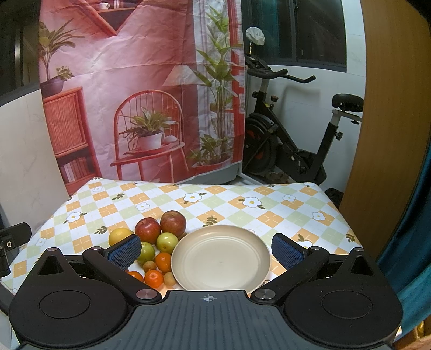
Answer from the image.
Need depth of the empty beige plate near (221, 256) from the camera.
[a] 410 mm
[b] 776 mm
[a]

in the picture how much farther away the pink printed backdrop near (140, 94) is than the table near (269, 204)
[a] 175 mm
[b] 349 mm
[b]

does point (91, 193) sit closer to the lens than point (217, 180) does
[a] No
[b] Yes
[b]

